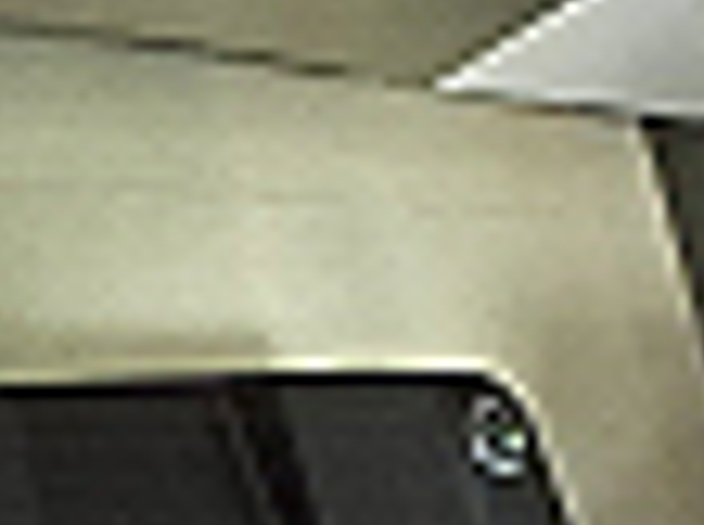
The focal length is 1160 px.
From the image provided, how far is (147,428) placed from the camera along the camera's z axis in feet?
2.377

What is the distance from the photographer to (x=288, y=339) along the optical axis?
3.803 ft

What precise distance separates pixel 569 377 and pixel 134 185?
23.27 inches

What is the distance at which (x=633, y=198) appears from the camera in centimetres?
163.2

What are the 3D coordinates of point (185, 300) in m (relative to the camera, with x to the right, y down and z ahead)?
(-0.155, 0.035, 1.088)

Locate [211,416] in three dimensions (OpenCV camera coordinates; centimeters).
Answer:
(-9.2, 10.1, 76.5)

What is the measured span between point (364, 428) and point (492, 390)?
0.133m

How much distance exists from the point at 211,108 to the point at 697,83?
600mm

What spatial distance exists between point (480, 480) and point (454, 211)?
59.6 cm

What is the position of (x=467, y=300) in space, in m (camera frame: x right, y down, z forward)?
(0.121, 0.045, 1.356)

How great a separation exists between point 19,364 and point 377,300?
1.436ft

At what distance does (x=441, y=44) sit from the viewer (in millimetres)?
1198

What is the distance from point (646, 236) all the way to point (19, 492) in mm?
1169

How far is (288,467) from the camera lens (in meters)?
0.740

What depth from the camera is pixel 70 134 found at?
1.063 meters

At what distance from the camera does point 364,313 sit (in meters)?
1.242

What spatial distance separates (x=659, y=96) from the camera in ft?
4.937

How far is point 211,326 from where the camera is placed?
1.099m
